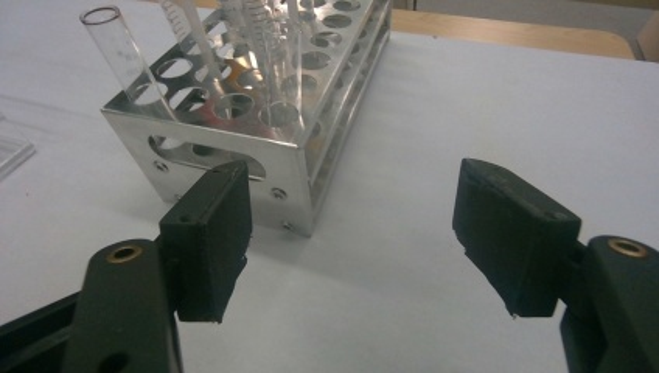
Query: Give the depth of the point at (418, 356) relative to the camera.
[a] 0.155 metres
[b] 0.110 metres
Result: a
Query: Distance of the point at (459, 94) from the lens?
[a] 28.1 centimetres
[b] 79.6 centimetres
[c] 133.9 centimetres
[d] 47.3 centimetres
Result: a
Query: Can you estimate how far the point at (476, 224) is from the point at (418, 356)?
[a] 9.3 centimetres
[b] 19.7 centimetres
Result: a
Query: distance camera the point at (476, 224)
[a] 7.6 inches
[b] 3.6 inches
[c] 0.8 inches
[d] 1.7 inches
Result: b
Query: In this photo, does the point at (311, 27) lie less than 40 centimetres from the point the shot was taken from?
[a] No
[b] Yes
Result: b
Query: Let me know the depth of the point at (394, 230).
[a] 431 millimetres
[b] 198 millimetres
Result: b
